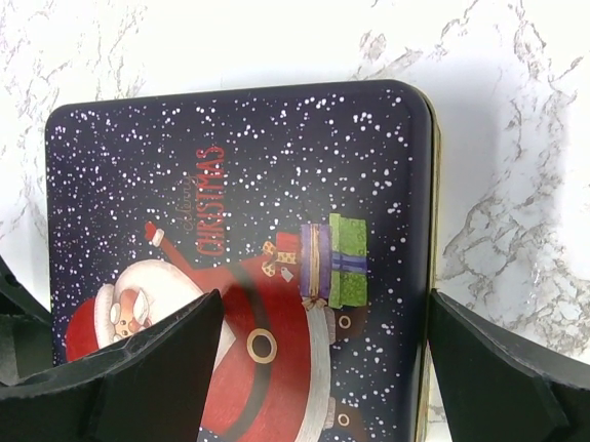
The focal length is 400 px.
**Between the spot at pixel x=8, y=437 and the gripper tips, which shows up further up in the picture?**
the gripper tips

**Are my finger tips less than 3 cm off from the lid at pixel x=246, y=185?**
no

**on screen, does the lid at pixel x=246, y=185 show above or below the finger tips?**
above

